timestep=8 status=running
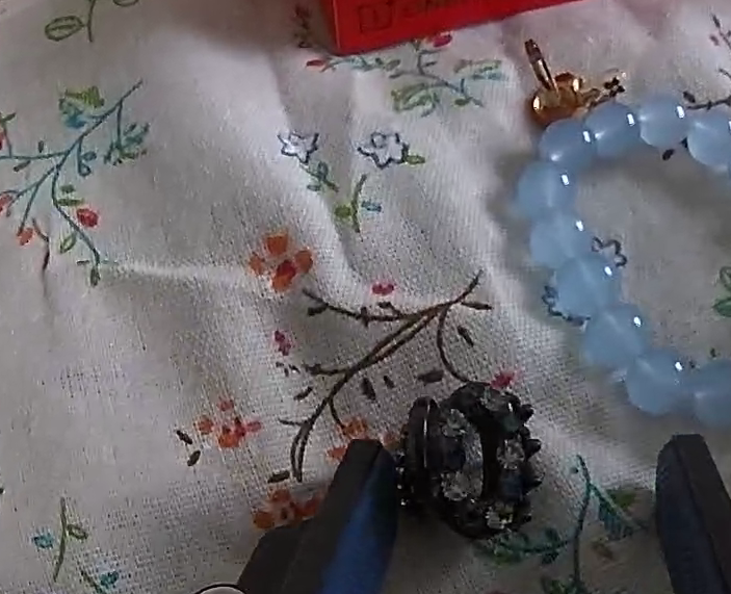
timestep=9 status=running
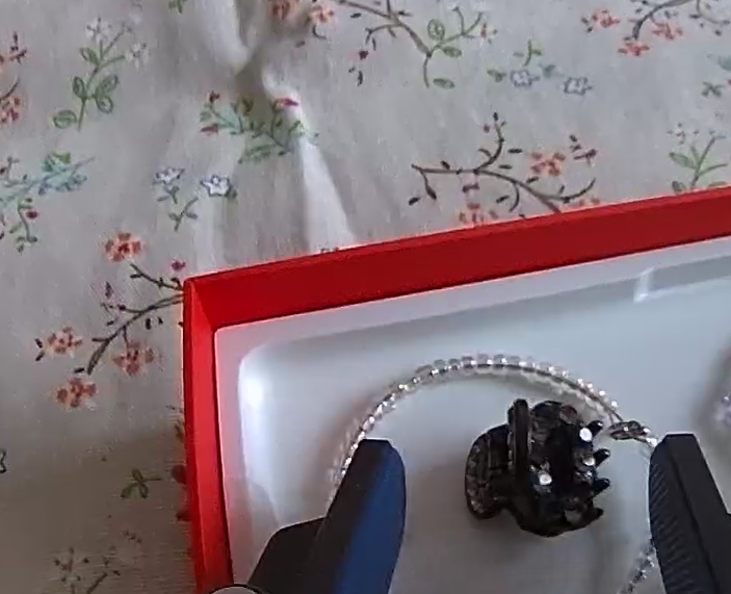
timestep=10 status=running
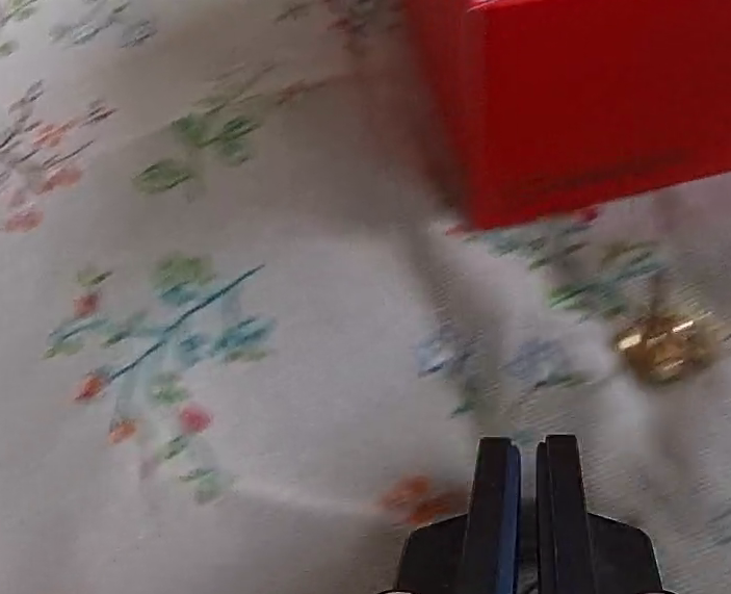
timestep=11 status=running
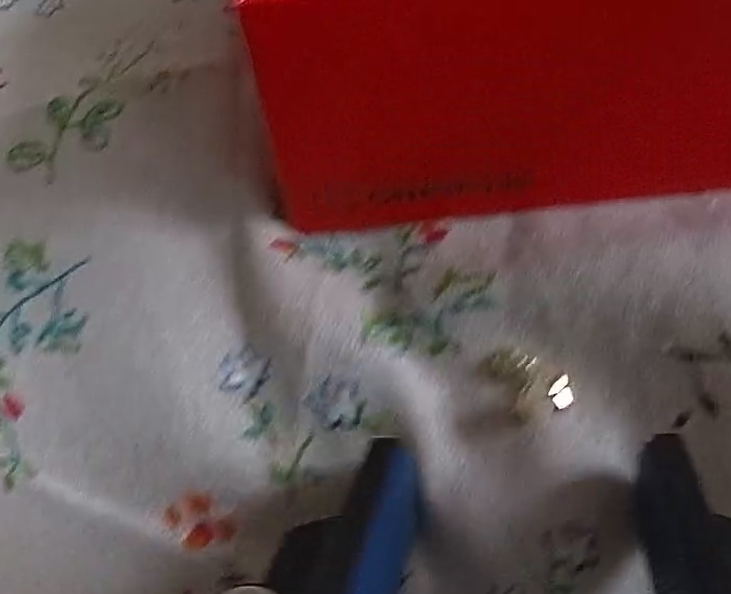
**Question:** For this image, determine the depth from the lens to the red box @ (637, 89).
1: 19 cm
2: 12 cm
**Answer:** 2

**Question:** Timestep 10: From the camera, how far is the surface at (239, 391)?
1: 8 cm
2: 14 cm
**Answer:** 2

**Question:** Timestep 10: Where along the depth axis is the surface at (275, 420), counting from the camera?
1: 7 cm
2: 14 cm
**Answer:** 2

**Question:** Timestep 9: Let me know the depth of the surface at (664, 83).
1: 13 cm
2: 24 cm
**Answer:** 2

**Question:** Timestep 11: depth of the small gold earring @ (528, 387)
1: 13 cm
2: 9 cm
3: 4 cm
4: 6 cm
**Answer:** 1

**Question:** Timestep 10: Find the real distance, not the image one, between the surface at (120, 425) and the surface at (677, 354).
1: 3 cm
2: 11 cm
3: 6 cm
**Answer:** 2

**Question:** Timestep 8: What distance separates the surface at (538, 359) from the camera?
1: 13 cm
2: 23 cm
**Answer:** 1

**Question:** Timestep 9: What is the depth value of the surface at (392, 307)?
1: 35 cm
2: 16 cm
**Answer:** 2

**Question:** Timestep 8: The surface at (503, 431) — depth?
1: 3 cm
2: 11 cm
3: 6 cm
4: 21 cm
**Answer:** 2

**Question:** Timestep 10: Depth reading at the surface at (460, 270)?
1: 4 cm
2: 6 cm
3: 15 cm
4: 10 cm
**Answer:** 3

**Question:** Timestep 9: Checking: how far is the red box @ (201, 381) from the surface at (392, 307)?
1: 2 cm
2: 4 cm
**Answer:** 2

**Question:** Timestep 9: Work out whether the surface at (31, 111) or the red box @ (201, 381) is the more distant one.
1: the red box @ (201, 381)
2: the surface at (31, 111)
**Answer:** 2

